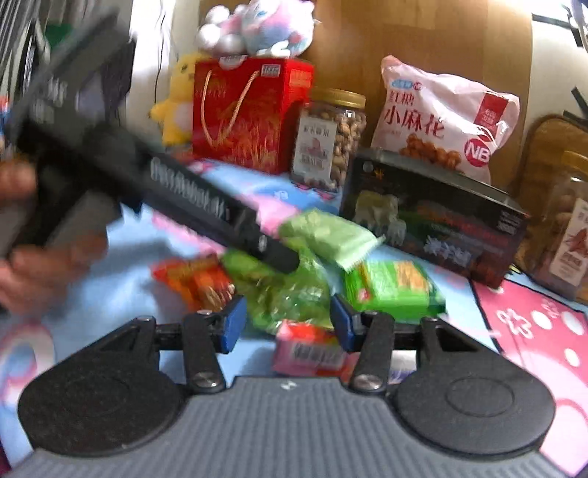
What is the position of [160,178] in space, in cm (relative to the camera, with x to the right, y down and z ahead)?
(-5.0, -2.2, 9.9)

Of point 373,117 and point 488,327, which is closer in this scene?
point 488,327

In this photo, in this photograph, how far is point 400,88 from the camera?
35.4 centimetres

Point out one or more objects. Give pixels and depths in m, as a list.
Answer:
- red gift box (250, 114): 0.424 m
- pink snack bag (441, 117): 0.326 m
- dark open box (434, 217): 0.243 m
- nut jar (330, 139): 0.377 m

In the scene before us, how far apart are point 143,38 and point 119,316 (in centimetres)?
80.7

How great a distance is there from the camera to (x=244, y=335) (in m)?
0.157

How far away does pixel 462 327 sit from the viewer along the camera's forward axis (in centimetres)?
17.7

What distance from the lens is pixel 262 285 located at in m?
0.166

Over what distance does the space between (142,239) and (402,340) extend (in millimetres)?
243

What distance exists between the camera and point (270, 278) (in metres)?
0.167

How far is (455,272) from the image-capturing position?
0.245 metres

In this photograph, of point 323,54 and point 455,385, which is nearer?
point 455,385

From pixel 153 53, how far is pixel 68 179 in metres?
0.781

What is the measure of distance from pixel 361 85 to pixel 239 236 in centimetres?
43.9

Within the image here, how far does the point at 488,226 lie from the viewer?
21.3 centimetres

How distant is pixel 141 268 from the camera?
205 mm

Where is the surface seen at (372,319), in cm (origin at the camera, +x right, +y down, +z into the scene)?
(3.1, 3.0, 9.2)

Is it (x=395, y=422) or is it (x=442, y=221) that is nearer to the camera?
(x=395, y=422)
